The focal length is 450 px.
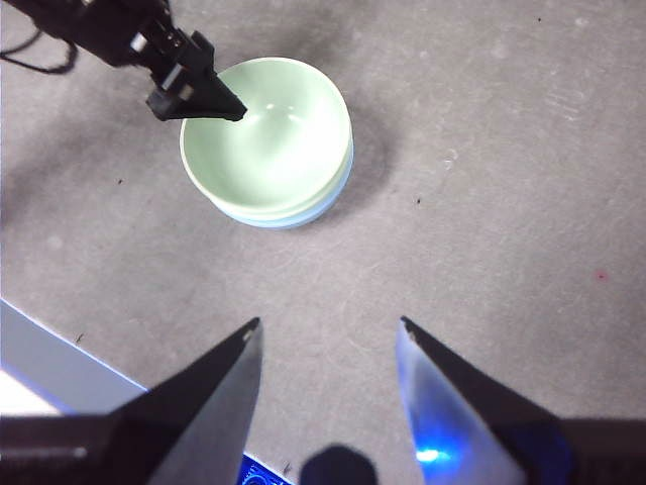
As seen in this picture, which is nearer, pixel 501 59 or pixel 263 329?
pixel 263 329

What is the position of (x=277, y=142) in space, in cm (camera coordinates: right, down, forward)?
(-5.2, -9.4, 43.6)

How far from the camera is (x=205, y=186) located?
37.2 cm

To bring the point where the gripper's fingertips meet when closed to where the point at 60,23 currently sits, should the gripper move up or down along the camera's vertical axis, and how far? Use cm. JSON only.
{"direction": "up", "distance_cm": 16.2}

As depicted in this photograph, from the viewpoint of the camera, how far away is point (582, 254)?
37.6 cm

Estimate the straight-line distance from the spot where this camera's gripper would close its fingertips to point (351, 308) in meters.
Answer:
0.258

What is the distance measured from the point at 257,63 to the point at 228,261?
0.584 feet

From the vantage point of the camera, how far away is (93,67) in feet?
1.737

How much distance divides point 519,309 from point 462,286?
0.047m

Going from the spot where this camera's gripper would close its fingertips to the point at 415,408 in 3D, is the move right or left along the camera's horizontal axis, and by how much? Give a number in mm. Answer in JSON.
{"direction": "right", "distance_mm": 21}

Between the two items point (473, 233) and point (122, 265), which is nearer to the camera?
point (473, 233)

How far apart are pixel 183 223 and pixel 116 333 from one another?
11.6cm

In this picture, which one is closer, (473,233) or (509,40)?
(473,233)

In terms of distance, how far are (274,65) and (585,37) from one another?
309 mm

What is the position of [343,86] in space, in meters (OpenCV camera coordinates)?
(0.013, -0.160, 0.471)

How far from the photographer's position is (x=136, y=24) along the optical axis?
30.2 cm

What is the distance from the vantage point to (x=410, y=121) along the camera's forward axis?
1.458ft

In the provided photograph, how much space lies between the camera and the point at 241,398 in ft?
0.351

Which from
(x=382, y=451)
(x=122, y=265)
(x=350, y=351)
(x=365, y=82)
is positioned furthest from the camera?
(x=365, y=82)

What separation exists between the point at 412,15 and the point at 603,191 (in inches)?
10.52

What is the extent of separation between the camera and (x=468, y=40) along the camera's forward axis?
1.540ft

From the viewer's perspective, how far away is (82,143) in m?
0.492

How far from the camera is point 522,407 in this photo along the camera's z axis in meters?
0.084

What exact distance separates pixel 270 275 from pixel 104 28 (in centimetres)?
22.3

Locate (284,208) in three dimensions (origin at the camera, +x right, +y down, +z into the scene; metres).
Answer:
(-0.038, -0.026, 0.363)

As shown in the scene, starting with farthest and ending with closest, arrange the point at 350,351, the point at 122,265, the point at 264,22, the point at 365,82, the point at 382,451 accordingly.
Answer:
the point at 264,22, the point at 365,82, the point at 122,265, the point at 350,351, the point at 382,451

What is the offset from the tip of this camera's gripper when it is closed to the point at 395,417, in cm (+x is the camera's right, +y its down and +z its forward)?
(5.0, 11.1, 22.0)
